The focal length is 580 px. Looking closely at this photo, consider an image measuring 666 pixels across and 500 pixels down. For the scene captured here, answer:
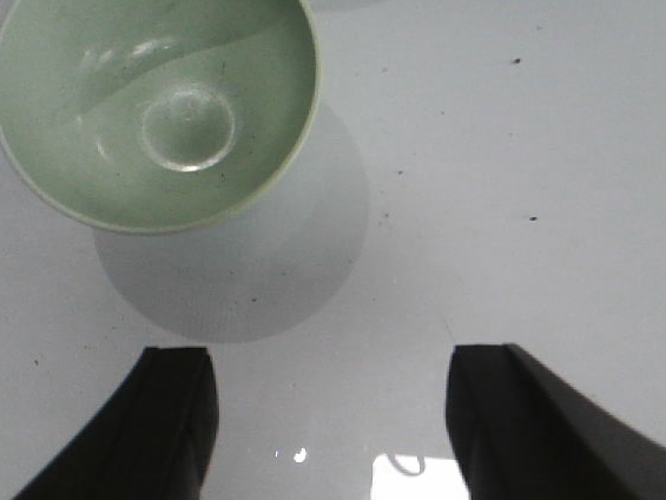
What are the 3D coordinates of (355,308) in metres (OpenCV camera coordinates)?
(0.011, 0.028, 0.279)

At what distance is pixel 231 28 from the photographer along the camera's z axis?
288 millimetres

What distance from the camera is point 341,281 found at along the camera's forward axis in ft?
0.921

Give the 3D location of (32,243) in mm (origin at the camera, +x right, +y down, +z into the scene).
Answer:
(-146, -3, 280)

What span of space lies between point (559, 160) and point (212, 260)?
0.178 meters

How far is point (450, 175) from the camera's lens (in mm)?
290

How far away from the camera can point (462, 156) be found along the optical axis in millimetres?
291

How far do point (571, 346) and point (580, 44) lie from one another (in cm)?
15.4

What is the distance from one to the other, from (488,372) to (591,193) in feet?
0.709

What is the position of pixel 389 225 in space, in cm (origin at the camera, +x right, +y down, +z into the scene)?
(2.8, -1.2, 28.5)

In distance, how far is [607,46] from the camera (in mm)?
303

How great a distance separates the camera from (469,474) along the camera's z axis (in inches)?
4.01

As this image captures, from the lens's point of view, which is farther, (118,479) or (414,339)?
(414,339)

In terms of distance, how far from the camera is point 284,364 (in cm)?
27.4

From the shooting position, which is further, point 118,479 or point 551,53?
point 551,53

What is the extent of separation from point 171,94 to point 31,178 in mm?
93

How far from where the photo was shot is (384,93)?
0.973ft

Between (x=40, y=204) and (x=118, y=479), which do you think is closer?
(x=118, y=479)

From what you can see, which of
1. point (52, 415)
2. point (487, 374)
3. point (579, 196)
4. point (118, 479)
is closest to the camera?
point (118, 479)

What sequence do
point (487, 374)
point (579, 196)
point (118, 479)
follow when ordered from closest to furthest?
point (118, 479) → point (487, 374) → point (579, 196)

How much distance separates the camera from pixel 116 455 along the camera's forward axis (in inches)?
3.29

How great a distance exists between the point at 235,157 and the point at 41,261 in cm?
10.6

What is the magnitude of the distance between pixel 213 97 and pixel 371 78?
0.082 m
